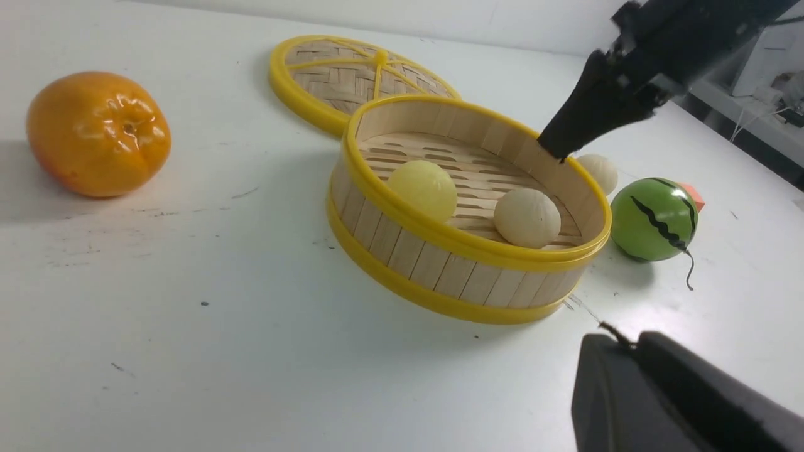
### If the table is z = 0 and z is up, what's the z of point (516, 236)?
4.1 centimetres.

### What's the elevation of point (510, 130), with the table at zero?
6.3 centimetres.

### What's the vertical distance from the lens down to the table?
26.0 centimetres.

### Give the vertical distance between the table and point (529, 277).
4.6 centimetres.

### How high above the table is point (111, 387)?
0.0 centimetres.

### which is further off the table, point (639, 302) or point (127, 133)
Point (127, 133).

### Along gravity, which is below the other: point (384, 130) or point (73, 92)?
Point (384, 130).

